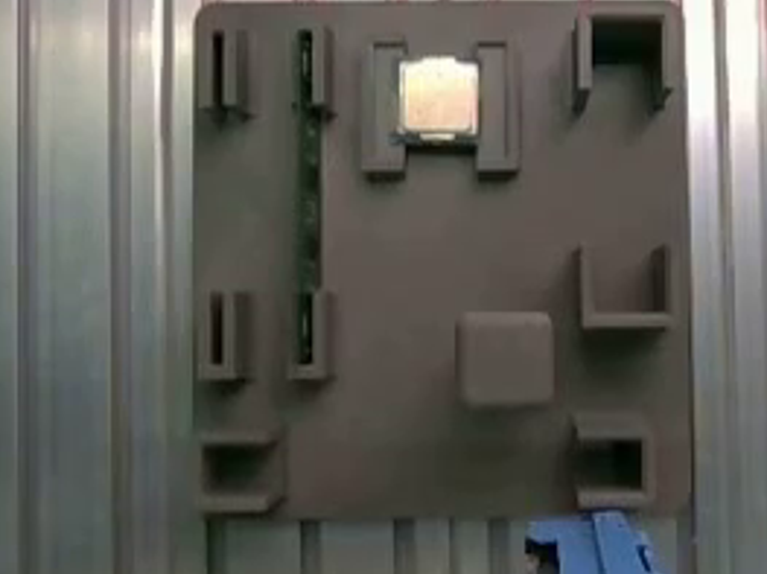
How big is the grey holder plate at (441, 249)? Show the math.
True size: about 21.3 cm
Opposite edges: (441, 4), (441, 514)
Apparent size = 514 - 4 = 510 px
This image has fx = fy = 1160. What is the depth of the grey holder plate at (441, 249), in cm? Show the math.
Distance from the camera = focal length * true size / apparent size = 1160 * 21.3 / 510 = 48.4 cm
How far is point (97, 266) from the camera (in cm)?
48.7
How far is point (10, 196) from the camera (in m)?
0.488
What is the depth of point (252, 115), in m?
0.482
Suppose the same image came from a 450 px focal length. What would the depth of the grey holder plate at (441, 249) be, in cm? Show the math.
Distance from the camera = focal length * true size / apparent size = 450 * 21.3 / 510 = 18.8 cm
